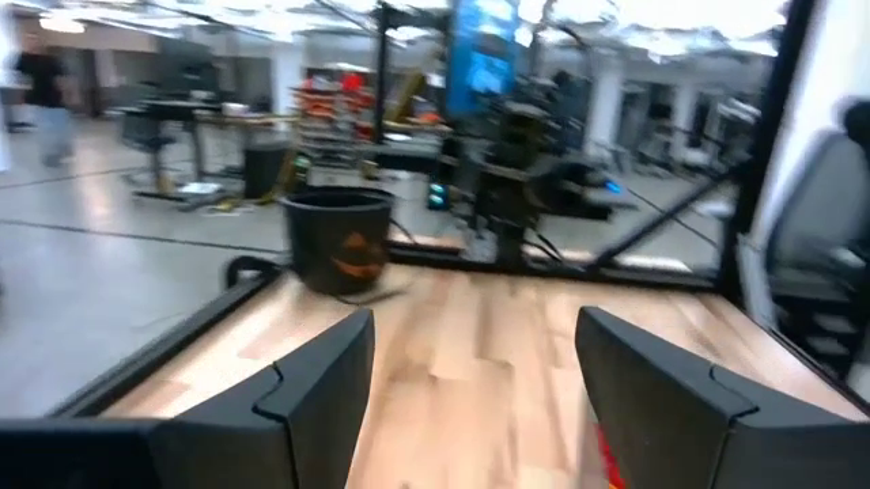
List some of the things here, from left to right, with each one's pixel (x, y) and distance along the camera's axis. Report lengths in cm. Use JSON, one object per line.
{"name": "black office chair", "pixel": [140, 132], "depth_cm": 374.4}
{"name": "black desk", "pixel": [144, 125], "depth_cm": 372.4}
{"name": "black bin", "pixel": [263, 162], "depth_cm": 399.1}
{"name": "black pumpkin bucket", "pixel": [337, 235], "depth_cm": 59.6}
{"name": "red object", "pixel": [351, 82], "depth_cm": 488.7}
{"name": "black desk", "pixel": [404, 156], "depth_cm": 126.5}
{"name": "black office chair", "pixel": [820, 238], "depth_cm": 149.8}

